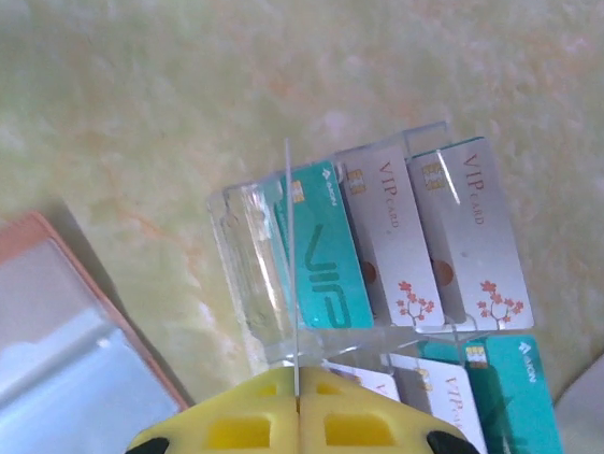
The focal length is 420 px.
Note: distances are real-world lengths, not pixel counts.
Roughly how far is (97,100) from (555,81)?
0.353 meters

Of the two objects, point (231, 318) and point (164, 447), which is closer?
point (164, 447)

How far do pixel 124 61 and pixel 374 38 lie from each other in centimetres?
17.0

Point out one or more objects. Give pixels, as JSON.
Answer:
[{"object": "thin card", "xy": [289, 255]}, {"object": "clear tray", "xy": [238, 246]}]

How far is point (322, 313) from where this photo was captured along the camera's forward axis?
216 millimetres

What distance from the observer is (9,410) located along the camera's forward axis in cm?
21.2

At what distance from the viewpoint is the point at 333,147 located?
0.929 ft

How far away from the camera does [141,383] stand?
235 millimetres

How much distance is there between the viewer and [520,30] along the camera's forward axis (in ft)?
1.123

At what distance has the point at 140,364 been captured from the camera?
0.772 ft

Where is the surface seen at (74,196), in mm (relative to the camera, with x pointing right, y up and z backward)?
(-128, 17, -230)

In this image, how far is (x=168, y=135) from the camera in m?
0.248

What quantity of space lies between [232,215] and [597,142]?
0.321 m

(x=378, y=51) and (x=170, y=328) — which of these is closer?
(x=170, y=328)

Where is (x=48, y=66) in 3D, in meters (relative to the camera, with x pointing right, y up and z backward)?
(-0.143, 0.091, -0.229)

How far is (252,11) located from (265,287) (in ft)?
0.587

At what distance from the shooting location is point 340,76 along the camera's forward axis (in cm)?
28.7

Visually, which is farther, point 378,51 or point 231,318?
point 378,51
